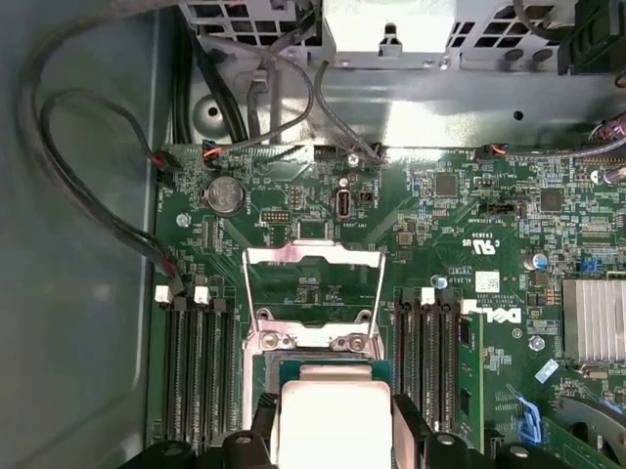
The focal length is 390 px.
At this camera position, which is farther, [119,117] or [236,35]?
[236,35]

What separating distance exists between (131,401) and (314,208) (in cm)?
14.0

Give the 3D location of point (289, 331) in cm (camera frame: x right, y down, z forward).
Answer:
(-1.3, 4.9, 20.6)

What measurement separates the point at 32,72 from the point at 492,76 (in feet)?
0.766

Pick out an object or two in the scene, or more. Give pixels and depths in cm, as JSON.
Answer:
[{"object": "green motherboard", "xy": [460, 210], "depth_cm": 21.5}, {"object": "cpu cover", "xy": [335, 255], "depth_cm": 16.7}]

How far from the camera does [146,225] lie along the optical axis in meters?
0.211

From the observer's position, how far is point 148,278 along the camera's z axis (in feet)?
0.696

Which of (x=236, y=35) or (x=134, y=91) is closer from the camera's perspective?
(x=134, y=91)

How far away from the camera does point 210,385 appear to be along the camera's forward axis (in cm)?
20.7

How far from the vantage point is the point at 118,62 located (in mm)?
181

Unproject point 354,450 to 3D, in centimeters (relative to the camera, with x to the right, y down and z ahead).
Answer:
(1.5, 7.8, 14.1)

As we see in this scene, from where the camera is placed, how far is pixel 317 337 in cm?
20.5

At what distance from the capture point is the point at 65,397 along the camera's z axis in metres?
0.147

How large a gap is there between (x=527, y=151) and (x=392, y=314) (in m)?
0.119

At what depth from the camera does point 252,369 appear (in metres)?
0.209

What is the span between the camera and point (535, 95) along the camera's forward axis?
9.15 inches

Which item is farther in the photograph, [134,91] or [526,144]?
[526,144]

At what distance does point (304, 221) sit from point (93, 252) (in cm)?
10.4
